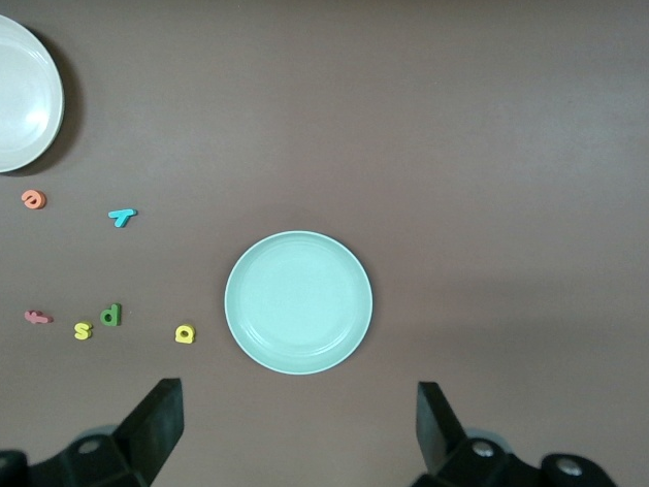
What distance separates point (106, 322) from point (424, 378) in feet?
1.505

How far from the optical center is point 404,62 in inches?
20.51

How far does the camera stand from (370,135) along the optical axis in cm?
53.3

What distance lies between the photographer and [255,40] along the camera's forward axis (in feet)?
1.714

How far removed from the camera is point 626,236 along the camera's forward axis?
540 millimetres

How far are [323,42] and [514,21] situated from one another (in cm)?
25.0

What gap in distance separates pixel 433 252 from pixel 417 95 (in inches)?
8.31

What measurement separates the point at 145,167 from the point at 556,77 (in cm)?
56.2

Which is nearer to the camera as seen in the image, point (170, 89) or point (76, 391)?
point (170, 89)

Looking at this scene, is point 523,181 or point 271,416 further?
point 271,416

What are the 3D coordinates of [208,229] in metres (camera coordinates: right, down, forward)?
(-0.159, -0.019, 0.553)

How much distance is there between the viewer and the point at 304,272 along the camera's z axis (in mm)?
552

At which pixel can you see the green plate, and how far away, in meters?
[299, 302], 0.558 meters

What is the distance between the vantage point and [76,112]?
538 millimetres

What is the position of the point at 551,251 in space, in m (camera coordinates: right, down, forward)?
(0.314, 0.011, 0.545)

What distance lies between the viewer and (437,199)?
0.541 meters

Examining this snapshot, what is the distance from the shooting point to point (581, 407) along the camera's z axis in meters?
0.569
